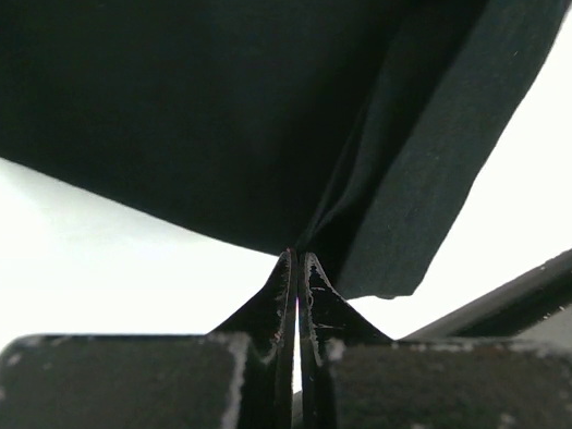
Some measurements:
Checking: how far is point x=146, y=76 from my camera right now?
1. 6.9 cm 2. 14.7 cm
2

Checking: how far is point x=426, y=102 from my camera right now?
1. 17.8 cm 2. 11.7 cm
1

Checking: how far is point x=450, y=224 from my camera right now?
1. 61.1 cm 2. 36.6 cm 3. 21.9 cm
3

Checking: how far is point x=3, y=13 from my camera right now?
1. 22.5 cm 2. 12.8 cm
2

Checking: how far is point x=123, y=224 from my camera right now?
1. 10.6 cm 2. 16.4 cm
2

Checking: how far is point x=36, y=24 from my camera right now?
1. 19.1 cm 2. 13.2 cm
2

